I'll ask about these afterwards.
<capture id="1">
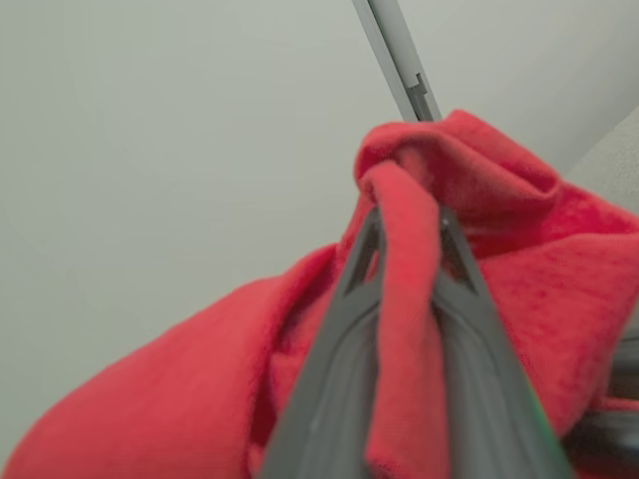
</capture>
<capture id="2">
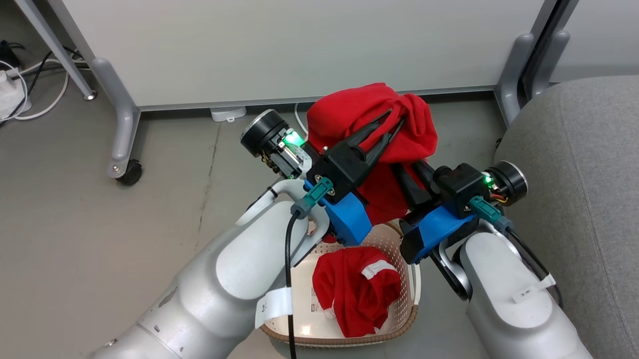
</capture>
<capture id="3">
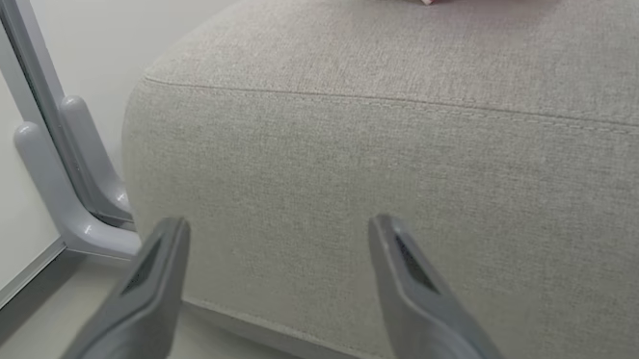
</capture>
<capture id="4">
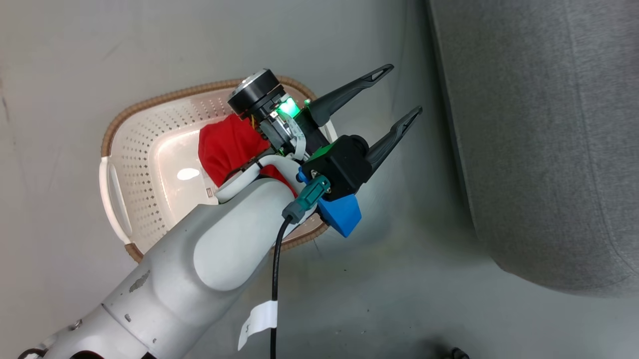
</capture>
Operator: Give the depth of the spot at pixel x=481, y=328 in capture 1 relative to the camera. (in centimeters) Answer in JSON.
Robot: {"value_cm": 6.9}
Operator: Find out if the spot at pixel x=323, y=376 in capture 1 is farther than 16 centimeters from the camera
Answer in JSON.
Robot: {"value": false}
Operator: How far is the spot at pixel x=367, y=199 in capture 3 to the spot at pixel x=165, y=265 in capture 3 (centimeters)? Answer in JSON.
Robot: {"value_cm": 22.8}
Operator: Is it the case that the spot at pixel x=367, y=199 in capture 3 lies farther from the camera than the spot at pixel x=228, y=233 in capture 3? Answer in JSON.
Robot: {"value": false}
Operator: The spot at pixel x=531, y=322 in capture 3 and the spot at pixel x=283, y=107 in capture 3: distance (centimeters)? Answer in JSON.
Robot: {"value_cm": 21.2}
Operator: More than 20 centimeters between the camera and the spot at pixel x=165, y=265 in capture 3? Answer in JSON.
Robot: {"value": false}
